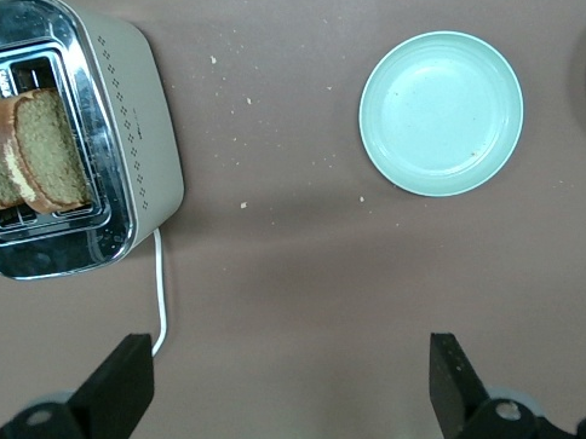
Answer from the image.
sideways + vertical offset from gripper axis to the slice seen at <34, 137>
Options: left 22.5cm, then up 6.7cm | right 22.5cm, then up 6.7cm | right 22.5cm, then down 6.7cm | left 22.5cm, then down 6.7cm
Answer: left 22.5cm, then up 6.7cm
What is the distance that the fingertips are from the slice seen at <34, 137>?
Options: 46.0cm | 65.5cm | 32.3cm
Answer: 32.3cm
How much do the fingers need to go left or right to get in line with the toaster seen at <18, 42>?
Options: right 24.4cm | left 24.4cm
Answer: left 24.4cm
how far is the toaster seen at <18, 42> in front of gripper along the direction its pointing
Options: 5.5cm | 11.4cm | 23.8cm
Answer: 23.8cm
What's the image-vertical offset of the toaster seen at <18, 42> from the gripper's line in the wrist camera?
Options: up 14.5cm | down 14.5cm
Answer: up 14.5cm
